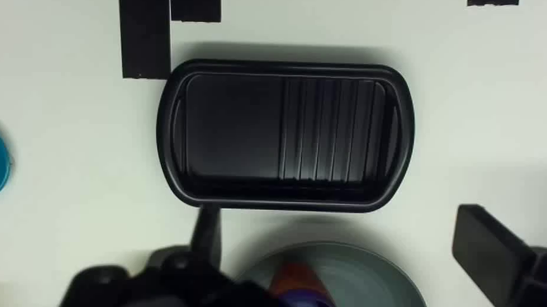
i need the depth for the spot at [292, 13]
Measure in cm. Format: JSON
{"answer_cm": 43.6}

i need the depth for the spot at [361, 230]
Measure in cm. Format: JSON
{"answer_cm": 50.5}

i need the depth for the spot at [295, 211]
Measure in cm. Format: JSON
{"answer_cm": 49.6}

i need the depth for the spot at [353, 303]
Measure in cm. Format: JSON
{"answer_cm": 52.0}

i need the depth for the spot at [361, 199]
Measure in cm. Format: JSON
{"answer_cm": 47.5}

i need the depth for the spot at [527, 167]
Measure in cm. Format: JSON
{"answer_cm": 48.7}

Can you measure the spot at [353, 303] to the spot at [295, 211]? Measure in cm. Format: JSON
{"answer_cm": 13.6}

How far do you reckon the spot at [292, 13] is from the spot at [273, 281]? Measure in cm. Format: JSON
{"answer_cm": 28.7}

